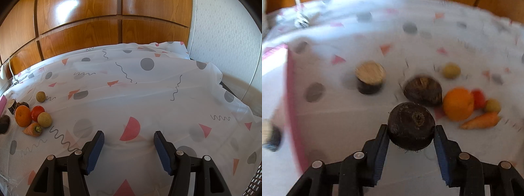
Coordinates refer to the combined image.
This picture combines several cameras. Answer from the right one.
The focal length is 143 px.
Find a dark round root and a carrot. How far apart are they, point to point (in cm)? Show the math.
Dark round root: pixel (411, 128), depth ≈ 10.2 cm
Carrot: pixel (480, 121), depth ≈ 16.5 cm
Difference in the image plane ≈ 9.0 cm
Depth difference = 16.5 - 10.2 = 6.3 cm
Total distance = sqrt(difference in the image plane^2 + depth difference^2) = sqrt(9.0^2 + 6.3^2) = 11.0 cm
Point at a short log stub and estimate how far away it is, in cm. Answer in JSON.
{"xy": [370, 80], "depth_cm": 15.6}
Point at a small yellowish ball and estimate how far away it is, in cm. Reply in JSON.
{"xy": [493, 106], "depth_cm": 17.6}
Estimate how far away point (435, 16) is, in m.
0.282
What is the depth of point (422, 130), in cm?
10.4
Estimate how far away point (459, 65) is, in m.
0.241
